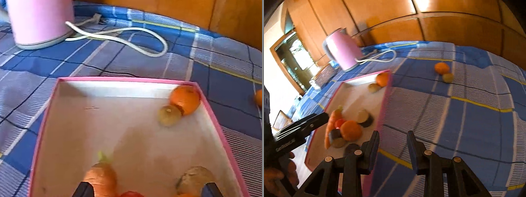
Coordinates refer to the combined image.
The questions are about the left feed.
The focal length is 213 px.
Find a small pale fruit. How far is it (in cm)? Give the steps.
Location: (169, 115)
Edge pixels: (159, 122), (178, 108)
Span in pixels = √((178 − 159)² + (122 − 108)²) = 24 px
True span ≈ 2.9 cm
Distance from the camera = focal length × true span ÷ span in pixels = 213 × 2.9 ÷ 24 = 25.7 cm
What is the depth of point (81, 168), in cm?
20.2
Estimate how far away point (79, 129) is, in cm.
23.4
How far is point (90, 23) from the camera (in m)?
0.471
